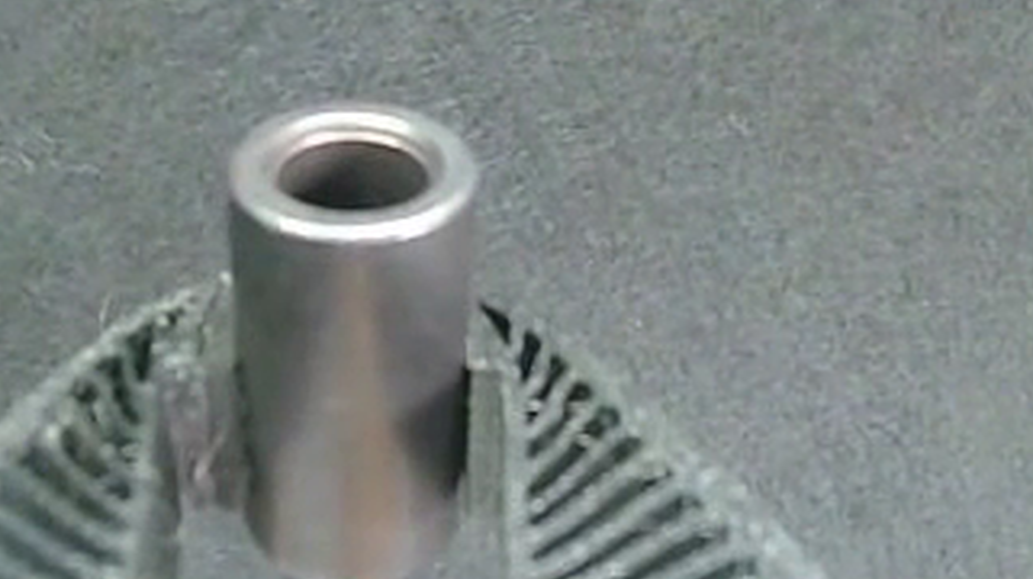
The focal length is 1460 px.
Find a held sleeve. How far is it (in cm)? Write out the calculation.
Pixel: (349, 258)
Opposite edges: (236, 347), (465, 347)
Size in the image = 465 - 236 = 229 px
Physical size ≈ 1.8 cm
Distance = focal length · physical size / size in the image = 1460 · 1.8 / 229 = 11.5 cm
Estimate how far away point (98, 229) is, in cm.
16.4
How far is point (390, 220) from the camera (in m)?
0.109
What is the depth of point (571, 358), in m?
0.118
